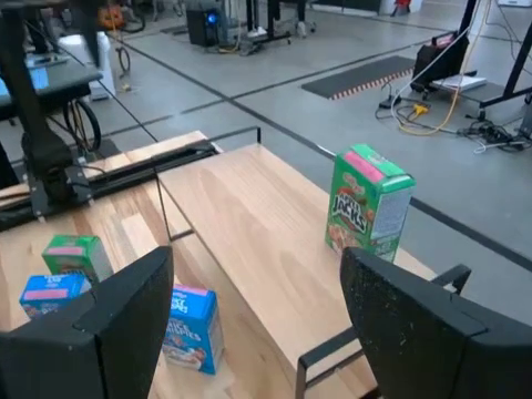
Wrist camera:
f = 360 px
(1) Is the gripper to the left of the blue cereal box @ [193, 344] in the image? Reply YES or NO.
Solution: NO.
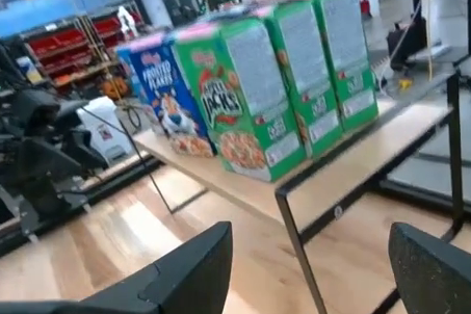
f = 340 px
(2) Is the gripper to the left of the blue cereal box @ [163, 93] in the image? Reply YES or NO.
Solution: NO.
